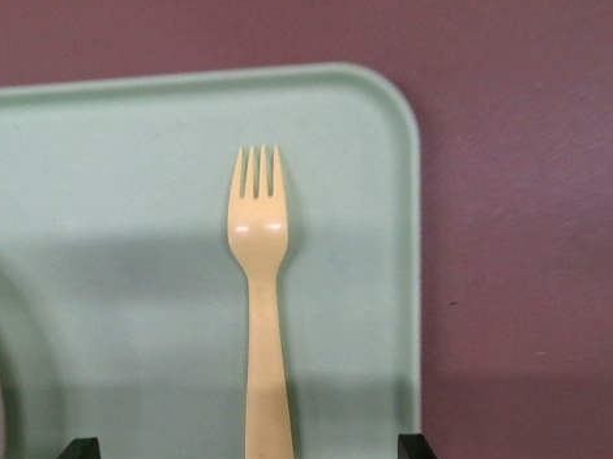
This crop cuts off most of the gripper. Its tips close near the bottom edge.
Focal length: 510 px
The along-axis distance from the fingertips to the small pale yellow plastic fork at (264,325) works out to 6 cm.
